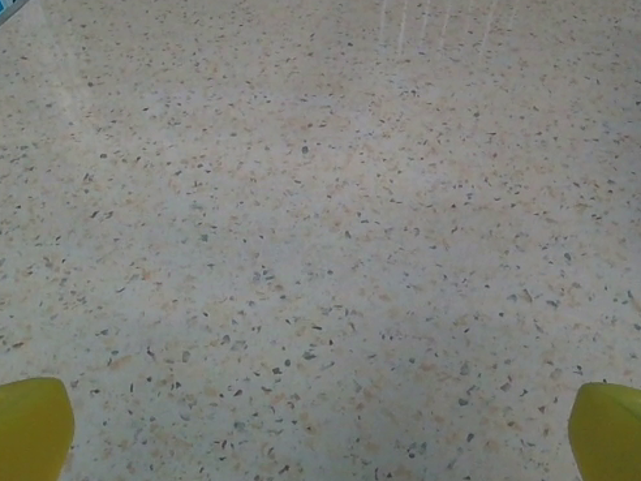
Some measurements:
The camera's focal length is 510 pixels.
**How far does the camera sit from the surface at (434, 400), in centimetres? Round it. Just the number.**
17

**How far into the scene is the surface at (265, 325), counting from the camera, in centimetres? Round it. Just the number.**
19

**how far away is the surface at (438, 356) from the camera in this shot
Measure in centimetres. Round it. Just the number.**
18

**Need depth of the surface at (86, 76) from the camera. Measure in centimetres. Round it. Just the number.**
29

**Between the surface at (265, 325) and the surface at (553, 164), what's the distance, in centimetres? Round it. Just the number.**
16

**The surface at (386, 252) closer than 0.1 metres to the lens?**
No.

